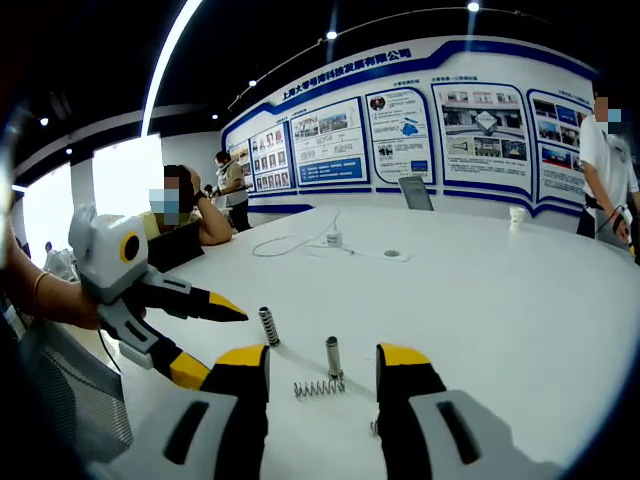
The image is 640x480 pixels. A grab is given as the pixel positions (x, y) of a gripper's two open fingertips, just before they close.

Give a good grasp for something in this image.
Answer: [[320, 363], [346, 358]]

